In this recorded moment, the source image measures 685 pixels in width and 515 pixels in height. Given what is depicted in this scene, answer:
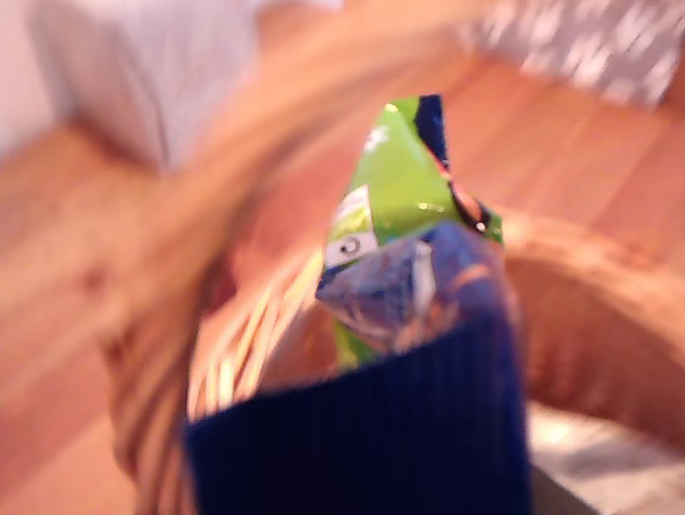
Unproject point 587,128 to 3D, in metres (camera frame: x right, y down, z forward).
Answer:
(0.173, -0.091, 0.462)

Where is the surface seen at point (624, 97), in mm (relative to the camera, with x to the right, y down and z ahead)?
(209, -118, 482)

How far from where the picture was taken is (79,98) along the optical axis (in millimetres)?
496

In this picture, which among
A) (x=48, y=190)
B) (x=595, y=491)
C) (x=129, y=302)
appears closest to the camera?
(x=595, y=491)

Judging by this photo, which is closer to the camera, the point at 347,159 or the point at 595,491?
the point at 595,491

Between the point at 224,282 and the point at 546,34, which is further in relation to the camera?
the point at 546,34

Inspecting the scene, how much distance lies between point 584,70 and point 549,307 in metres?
0.31

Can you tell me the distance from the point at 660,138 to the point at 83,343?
0.39 m

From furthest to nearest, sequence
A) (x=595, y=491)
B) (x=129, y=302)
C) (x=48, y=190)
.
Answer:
(x=48, y=190) > (x=129, y=302) > (x=595, y=491)

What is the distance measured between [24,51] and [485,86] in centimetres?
32.6

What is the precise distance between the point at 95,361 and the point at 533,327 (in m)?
0.23

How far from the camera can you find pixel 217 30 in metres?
0.43

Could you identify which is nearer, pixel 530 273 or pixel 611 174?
pixel 530 273

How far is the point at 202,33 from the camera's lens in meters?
0.42

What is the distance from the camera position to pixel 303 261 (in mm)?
244

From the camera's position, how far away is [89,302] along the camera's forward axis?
0.39 metres

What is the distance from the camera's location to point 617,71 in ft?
1.57

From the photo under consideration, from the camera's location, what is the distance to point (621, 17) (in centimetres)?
45.6

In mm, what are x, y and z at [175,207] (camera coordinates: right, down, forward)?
(-107, -32, 441)

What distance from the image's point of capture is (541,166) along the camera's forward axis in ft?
1.44

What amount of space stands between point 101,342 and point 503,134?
0.29 meters

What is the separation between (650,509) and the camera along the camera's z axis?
0.669ft

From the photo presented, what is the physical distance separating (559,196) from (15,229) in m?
0.34
